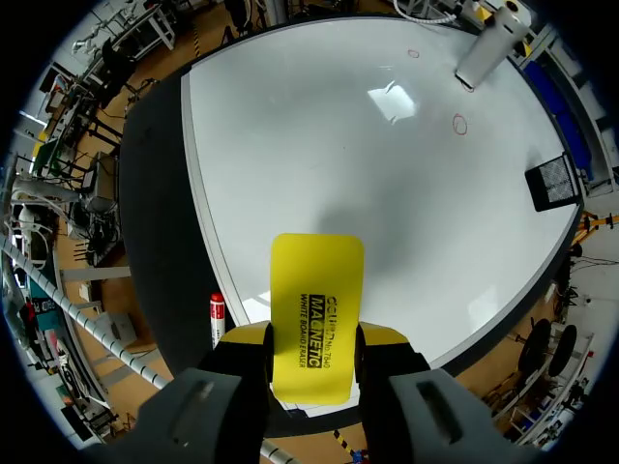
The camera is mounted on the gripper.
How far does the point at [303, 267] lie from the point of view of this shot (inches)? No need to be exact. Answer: approx. 4 in
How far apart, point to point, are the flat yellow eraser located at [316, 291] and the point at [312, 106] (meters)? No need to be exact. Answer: approx. 0.21 m
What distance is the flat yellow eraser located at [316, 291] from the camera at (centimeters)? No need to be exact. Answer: approx. 10 cm
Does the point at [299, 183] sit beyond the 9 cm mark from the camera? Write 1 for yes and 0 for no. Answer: 1
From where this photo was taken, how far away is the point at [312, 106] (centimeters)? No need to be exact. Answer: approx. 21 cm
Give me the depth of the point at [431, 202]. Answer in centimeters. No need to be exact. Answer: approx. 19 cm
